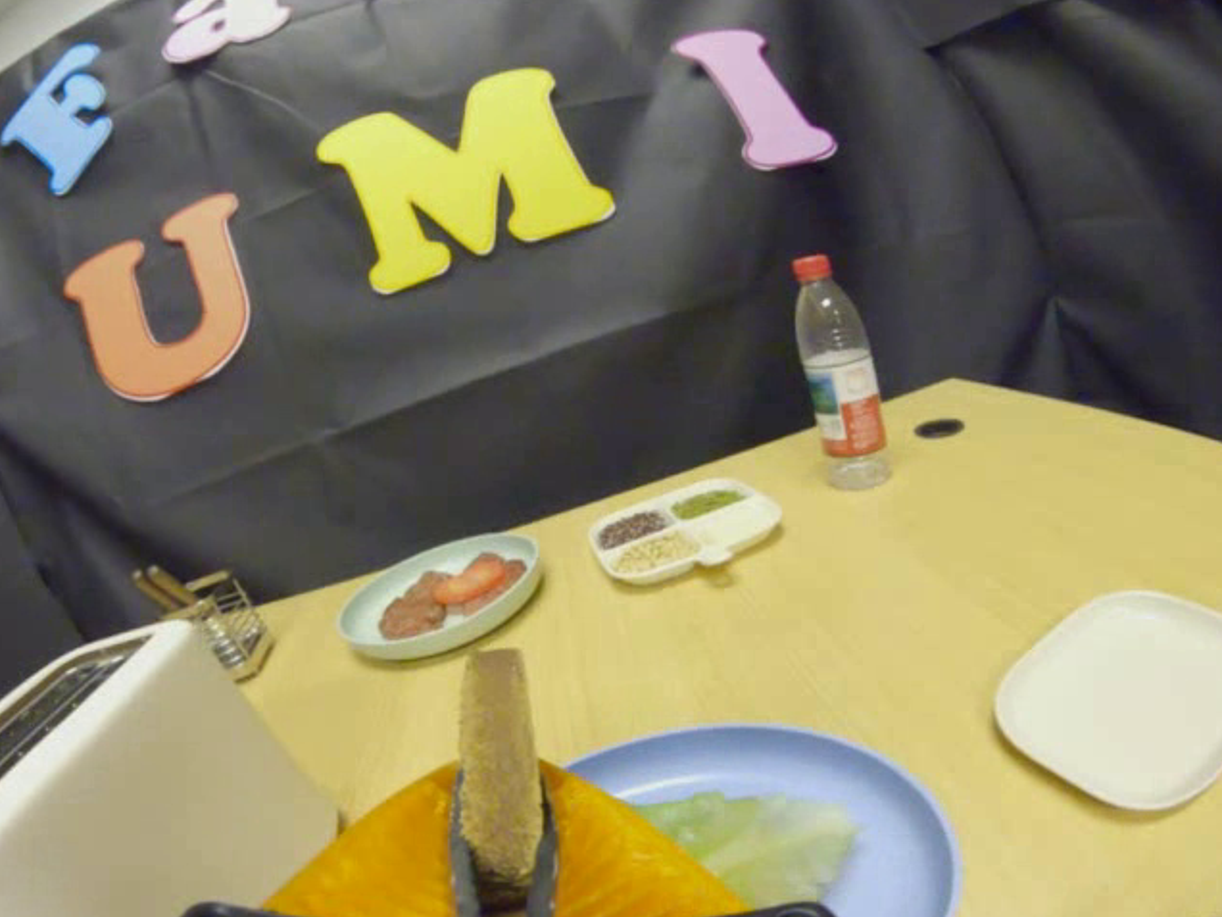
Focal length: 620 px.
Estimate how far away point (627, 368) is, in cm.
82.7
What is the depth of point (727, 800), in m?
0.204
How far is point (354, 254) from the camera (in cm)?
78.2
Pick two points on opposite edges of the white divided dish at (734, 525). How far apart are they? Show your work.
True size ≈ 17.3 cm
Edge pixels: (596, 556), (775, 503)
Apparent size = √((775 - 596)² + (556 - 503)²) = 187 px
